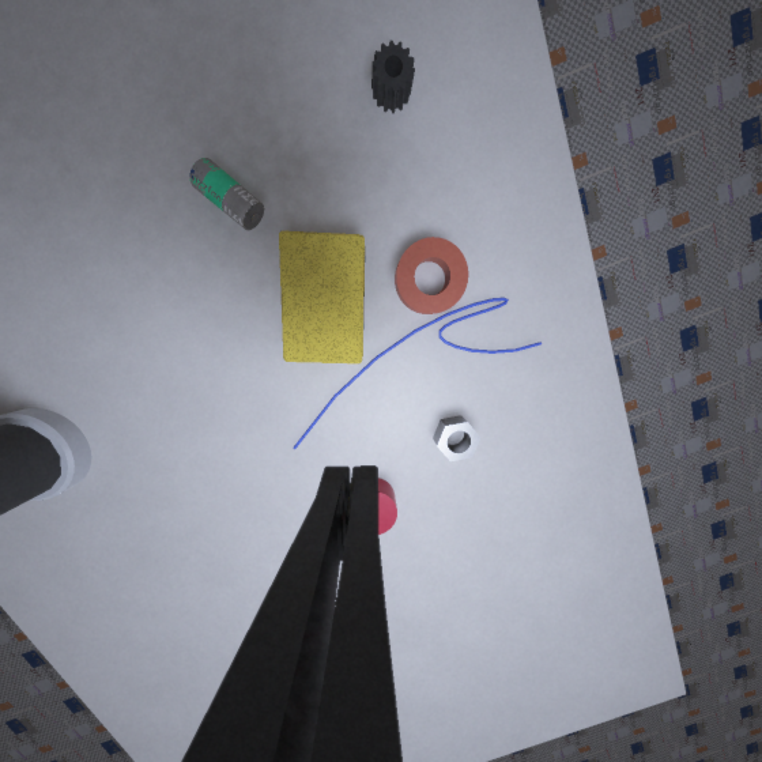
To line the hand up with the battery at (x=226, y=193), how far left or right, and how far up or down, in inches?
Left: 4.3 in, then up: 5.7 in

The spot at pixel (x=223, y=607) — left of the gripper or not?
Yes

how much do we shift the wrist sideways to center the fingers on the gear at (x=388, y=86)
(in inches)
Right: 0.7 in

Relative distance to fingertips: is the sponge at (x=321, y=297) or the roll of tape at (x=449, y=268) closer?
The sponge

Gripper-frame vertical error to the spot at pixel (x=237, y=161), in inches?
Up: 7.0 in

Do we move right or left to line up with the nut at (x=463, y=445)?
Right

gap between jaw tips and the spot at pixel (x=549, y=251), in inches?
Approx. 11.2 in

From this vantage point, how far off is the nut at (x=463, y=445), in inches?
Approx. 11.4 in

